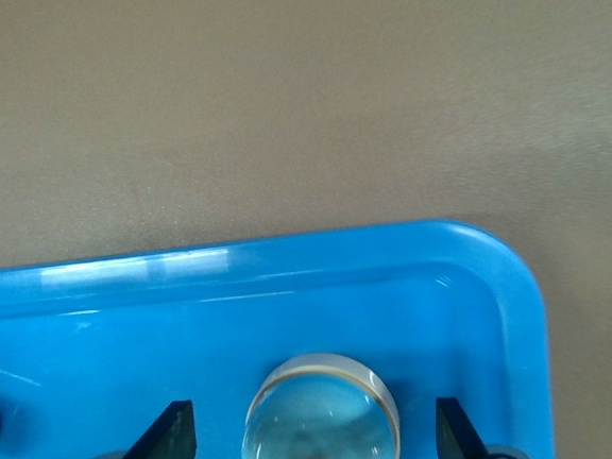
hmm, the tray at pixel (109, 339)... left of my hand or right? left
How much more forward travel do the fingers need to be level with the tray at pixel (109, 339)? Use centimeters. 2.5 centimeters
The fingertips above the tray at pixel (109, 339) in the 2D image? no
